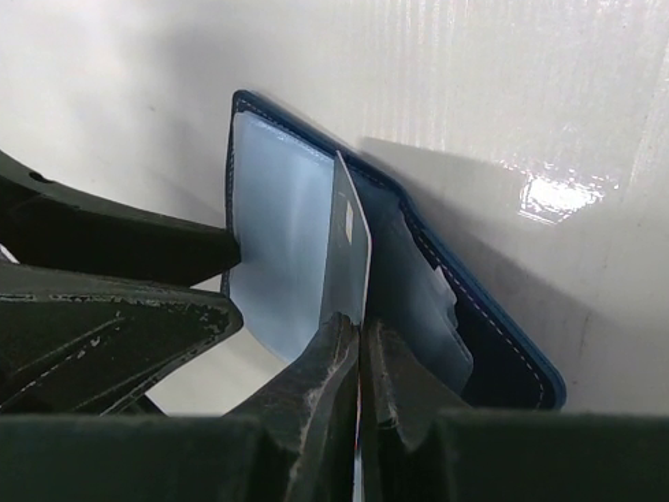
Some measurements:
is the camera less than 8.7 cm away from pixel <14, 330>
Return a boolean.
false
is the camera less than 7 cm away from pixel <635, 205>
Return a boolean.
false
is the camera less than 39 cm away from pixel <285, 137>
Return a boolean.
true
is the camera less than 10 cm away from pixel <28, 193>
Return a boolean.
false
